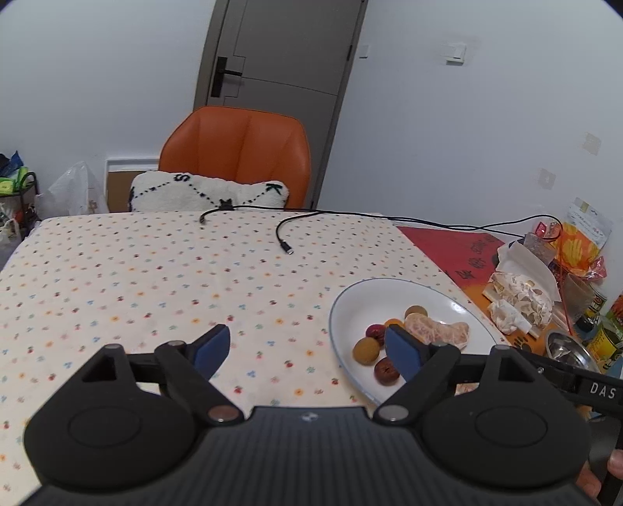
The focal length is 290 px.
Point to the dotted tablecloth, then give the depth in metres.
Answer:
(156, 280), 0.303 metres

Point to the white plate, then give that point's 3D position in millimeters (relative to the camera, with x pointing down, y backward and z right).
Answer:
(351,300), at (42, -303, 43)

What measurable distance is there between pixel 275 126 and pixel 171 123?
2.862 feet

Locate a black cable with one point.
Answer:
(285, 246)

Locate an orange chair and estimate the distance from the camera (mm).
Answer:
(238,152), 842 mm

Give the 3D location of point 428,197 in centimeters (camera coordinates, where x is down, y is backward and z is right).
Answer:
(-25.3, -107.6, 47.2)

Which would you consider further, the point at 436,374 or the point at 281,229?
the point at 281,229

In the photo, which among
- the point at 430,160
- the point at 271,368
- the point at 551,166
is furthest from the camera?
the point at 430,160

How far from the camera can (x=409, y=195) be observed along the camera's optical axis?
46.36 inches

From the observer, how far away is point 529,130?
0.64 m

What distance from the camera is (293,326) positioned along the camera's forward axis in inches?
11.66

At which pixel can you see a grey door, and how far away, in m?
(280, 58), 1.319 m

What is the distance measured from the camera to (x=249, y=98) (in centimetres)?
139.1

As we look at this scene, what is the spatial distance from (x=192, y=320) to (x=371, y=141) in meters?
1.36

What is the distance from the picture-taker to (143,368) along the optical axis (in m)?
0.09

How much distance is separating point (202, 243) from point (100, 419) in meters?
0.37

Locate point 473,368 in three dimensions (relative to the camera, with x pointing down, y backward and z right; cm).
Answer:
(3.8, -8.6, 5.8)

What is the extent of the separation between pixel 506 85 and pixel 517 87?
0.05 metres

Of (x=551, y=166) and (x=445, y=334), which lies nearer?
(x=445, y=334)

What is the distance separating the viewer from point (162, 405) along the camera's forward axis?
0.187 feet

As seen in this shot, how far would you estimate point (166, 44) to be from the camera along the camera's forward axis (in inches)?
41.12

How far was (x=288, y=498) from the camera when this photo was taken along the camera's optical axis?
0.04 m
